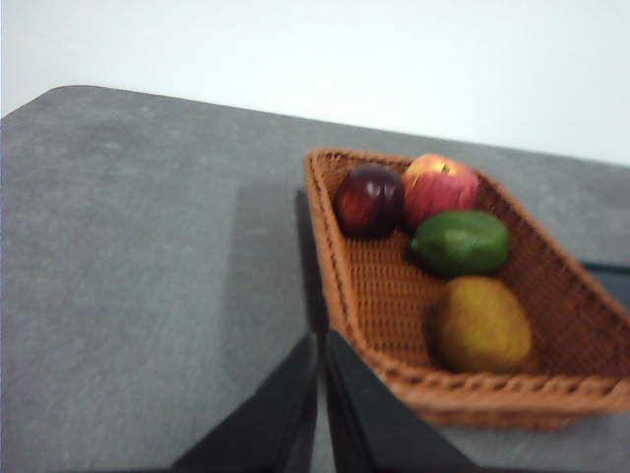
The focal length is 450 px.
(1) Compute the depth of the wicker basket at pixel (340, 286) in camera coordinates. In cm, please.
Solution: The wicker basket at pixel (340, 286) sits about 25.2 centimeters away.
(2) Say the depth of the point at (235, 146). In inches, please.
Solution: That's 22.3 inches.
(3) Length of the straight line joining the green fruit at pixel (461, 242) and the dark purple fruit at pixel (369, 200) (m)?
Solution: Roughly 0.082 meters.
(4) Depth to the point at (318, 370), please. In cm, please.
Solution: It's 27.4 centimeters away.
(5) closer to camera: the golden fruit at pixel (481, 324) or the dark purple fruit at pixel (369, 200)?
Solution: The golden fruit, by the look of it.
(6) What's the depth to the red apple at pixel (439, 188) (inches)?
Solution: Its depth is about 15.2 inches.
